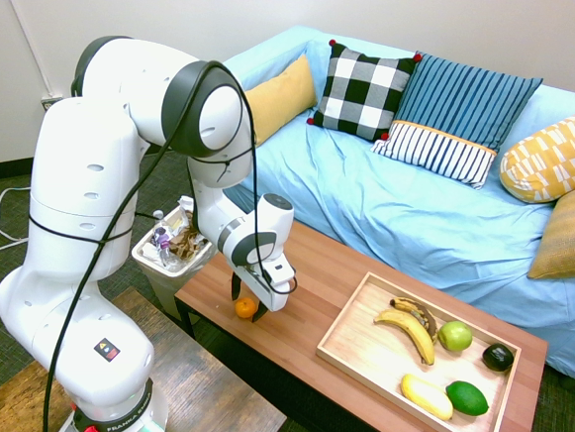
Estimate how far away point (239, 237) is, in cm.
79.6
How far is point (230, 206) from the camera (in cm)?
85.2
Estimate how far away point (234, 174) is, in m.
0.605
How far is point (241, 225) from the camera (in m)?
0.809
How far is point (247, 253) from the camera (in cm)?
79.2
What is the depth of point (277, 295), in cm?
91.1
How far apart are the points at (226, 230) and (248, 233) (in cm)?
5.0
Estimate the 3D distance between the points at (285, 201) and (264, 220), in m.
0.078
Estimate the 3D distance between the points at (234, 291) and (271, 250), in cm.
27.6
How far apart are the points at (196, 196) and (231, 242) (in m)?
0.114
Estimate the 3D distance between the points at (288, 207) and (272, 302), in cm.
23.7
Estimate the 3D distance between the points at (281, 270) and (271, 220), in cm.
14.3
